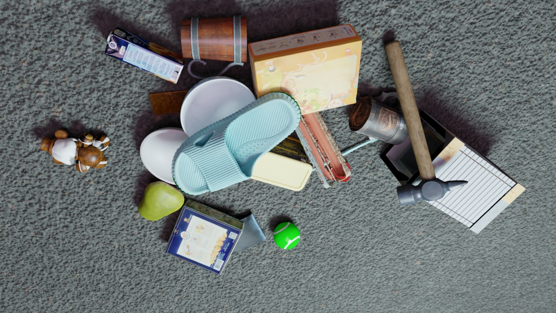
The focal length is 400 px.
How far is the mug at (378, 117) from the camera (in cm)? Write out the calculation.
Edge pixels: (349, 112), (408, 132)
Real size across the view ≈ 13.2 cm
Apparent size = √((408 − 349)² + (132 − 112)²) = 62 px
Depth = focal length × real size ÷ apparent size = 400 × 13.2 ÷ 62 = 85.2 cm
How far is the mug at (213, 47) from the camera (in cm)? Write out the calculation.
Edge pixels: (181, 44), (247, 44)
Real size across the view ≈ 11.9 cm
Apparent size = 247 − 181 = 66 px
Depth = focal length × real size ÷ apparent size = 400 × 11.9 ÷ 66 = 72.1 cm
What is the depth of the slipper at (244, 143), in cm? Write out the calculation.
Edge pixels: (174, 181), (300, 113)
Real size across the view ≈ 26.0 cm
Apparent size = √((300 − 174)² + (181 − 113)²) = 143 px
Depth = focal length × real size ÷ apparent size = 400 × 26.0 ÷ 143 = 72.7 cm
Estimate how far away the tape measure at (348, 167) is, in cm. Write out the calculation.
Edge pixels: (346, 160), (337, 181)
Real size across the view ≈ 5.2 cm
Apparent size = √((346 − 337)² + (181 − 160)²) = 23 px
Depth = focal length × real size ÷ apparent size = 400 × 5.2 ÷ 23 = 90.4 cm
